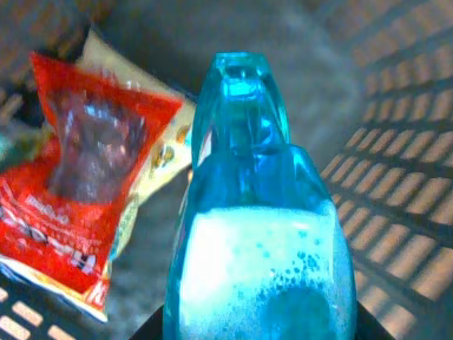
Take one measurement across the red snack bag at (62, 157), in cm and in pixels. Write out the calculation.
Physical size: about 14.9 cm
Opposite edges: (21, 276), (92, 76)
Size in the image = sqrt((92 - 21)^2 + (276 - 76)^2) = 212 px
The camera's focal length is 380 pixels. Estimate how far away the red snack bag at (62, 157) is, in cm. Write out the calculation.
Depth = focal length * physical size / size in the image = 380 * 14.9 / 212 = 26.7 cm
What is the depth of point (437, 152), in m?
0.240
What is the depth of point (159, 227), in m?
0.356
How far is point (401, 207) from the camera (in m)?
0.232
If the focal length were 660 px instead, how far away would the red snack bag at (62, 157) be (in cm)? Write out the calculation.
Depth = focal length * physical size / size in the image = 660 * 14.9 / 212 = 46.4 cm
